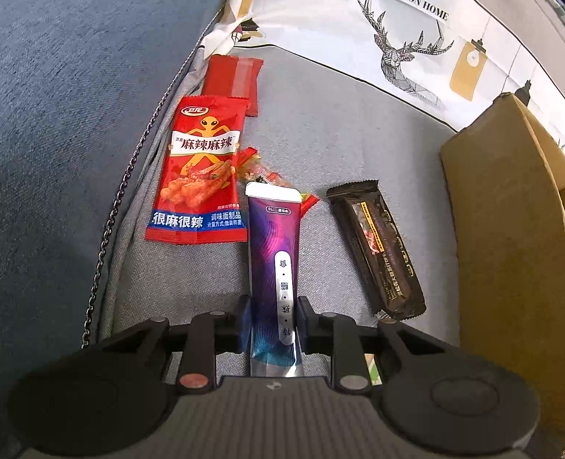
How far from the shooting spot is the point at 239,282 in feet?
0.571

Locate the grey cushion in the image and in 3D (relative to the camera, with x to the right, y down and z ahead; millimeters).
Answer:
(375, 138), at (99, -97, 266)

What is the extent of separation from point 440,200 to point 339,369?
264mm

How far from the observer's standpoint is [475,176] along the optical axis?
9.23 inches

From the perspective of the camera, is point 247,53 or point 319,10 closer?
point 247,53

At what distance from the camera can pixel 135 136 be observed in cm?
14.2

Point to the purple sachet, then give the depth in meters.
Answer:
(273, 248), 0.156 meters

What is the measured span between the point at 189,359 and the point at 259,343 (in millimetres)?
79

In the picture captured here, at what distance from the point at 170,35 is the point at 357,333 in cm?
20.7

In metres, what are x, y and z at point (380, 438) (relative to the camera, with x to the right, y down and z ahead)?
(0.020, 0.042, 0.040)

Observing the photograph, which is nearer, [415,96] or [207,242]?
[207,242]

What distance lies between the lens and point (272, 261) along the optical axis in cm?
15.4

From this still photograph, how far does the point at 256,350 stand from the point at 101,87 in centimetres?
15.2

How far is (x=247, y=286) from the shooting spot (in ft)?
0.572

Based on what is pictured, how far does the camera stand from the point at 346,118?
0.265 m

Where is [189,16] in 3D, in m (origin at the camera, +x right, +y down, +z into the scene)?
(-0.075, -0.177, 0.164)

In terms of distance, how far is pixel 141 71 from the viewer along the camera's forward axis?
120 mm

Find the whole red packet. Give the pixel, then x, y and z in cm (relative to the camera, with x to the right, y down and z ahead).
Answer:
[199,176], at (-5.9, -3.9, 18.6)

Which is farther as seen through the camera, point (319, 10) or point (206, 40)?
point (319, 10)

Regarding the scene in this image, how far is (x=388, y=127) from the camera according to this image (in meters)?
0.281
